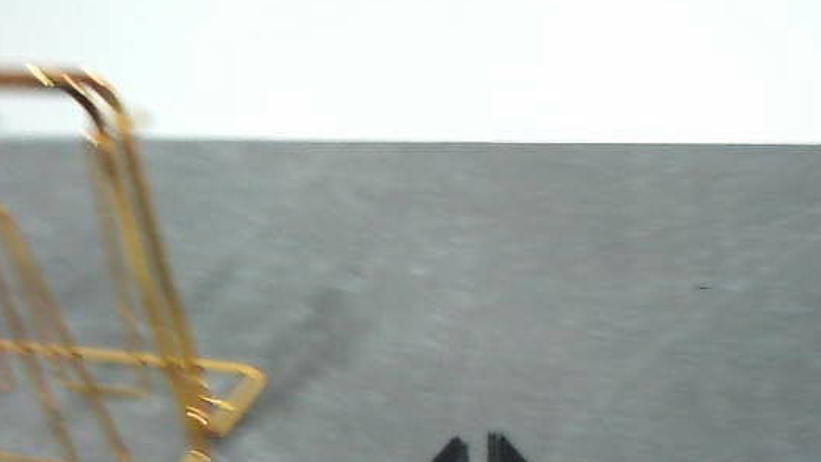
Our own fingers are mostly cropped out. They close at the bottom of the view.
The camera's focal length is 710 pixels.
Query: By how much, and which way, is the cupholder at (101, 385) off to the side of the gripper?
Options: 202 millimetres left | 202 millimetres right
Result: 202 millimetres left
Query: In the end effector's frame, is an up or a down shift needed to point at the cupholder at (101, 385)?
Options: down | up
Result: down
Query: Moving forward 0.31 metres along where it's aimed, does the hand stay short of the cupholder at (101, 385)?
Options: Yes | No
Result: No
